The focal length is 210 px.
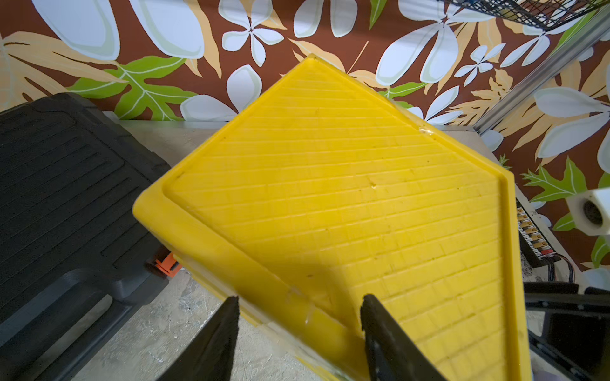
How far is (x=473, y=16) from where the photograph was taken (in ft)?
1.275

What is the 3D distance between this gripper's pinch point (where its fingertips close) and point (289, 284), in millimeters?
11

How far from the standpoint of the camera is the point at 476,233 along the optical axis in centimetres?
15.1

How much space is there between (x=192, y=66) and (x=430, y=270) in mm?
414

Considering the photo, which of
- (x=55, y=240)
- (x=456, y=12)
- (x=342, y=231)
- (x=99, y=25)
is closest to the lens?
(x=342, y=231)

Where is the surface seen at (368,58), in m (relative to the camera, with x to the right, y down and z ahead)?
(0.125, -0.231, 0.410)

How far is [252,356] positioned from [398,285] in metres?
0.233

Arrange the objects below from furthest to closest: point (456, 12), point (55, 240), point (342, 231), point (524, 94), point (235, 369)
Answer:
1. point (524, 94)
2. point (456, 12)
3. point (235, 369)
4. point (55, 240)
5. point (342, 231)

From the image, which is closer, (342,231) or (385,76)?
(342,231)

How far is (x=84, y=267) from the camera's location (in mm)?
201

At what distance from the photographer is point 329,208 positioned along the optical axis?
12.6 centimetres

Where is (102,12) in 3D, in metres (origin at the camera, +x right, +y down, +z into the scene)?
(-0.258, -0.211, 0.274)

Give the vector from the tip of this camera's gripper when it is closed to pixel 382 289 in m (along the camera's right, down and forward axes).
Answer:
(0.041, -0.001, 0.014)

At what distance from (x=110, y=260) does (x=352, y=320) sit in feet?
0.779

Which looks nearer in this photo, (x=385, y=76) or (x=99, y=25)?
(x=99, y=25)

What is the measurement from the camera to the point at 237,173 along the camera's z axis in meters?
0.120

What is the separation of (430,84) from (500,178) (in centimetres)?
40.0

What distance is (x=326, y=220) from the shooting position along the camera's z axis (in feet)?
0.397

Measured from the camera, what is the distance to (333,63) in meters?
0.402

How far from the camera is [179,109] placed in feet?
1.343

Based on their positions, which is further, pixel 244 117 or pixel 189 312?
pixel 189 312

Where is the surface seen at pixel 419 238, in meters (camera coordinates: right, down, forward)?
(0.073, 0.030, 0.133)

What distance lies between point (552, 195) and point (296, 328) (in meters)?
0.795

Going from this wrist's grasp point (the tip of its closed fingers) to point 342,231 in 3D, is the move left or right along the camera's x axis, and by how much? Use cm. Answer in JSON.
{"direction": "right", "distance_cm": 2.2}

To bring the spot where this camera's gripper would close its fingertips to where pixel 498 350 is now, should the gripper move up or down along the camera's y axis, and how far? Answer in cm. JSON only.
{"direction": "down", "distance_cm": 3.0}

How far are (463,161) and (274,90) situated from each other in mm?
175

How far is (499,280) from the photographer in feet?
0.446
